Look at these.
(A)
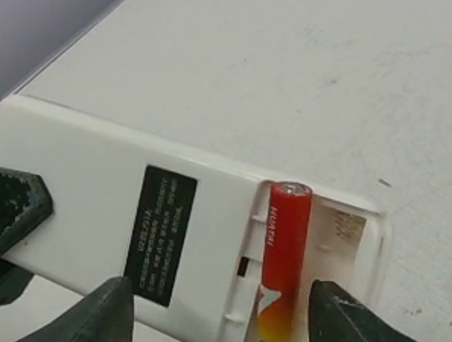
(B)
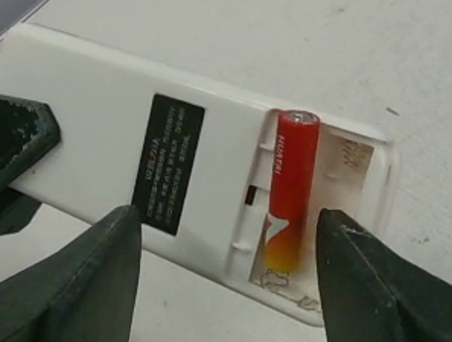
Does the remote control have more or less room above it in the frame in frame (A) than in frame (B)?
more
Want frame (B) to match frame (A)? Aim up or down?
up
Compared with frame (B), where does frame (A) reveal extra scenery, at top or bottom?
top
